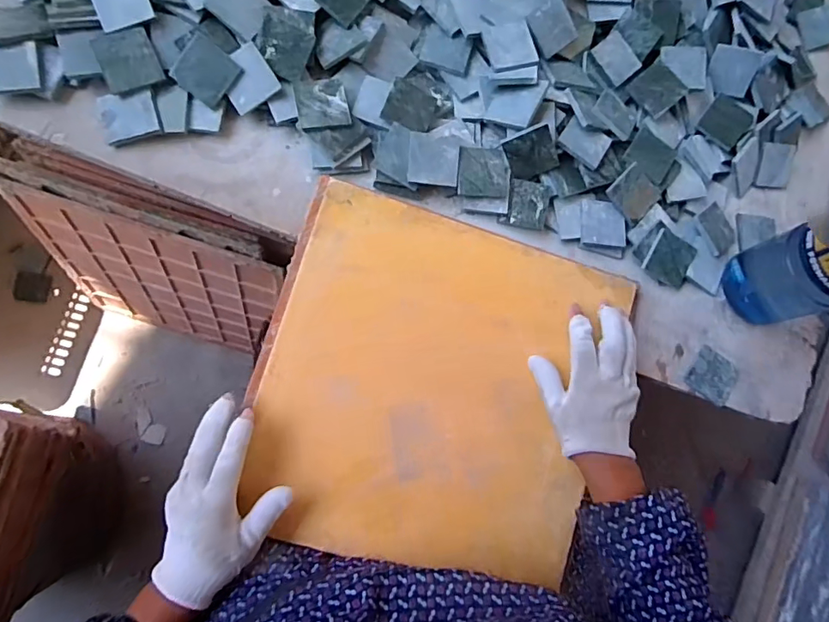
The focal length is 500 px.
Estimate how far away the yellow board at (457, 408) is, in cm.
47.8
